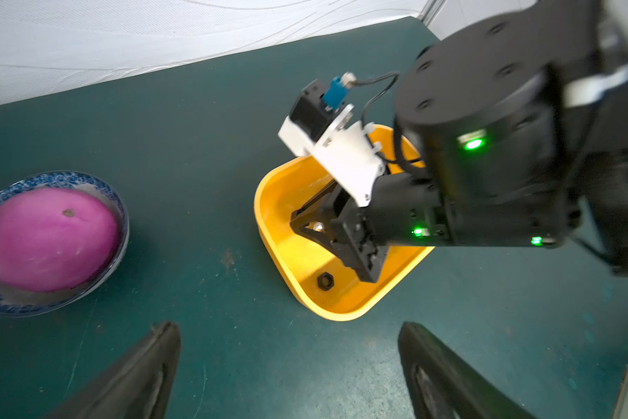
In this picture, the pink ball at [50, 234] is left of the gripper or right? Answer in a sentence.
To center on the pink ball at [50, 234], the arm must translate left.
How far do the arm's fingertips sit from the yellow box at [283, 188]? Roughly is fine. Reply in plain English.
Distance from the fingertips to the yellow box at [283, 188]: 207 millimetres.
